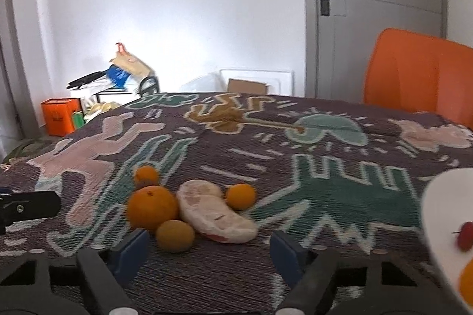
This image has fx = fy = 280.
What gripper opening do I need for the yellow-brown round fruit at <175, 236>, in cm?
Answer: 2.9 centimeters.
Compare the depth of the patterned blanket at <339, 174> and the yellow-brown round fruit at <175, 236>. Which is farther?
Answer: The patterned blanket.
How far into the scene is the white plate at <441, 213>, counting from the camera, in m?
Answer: 0.172 meters.
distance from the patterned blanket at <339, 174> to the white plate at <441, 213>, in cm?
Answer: 12.0 centimeters.
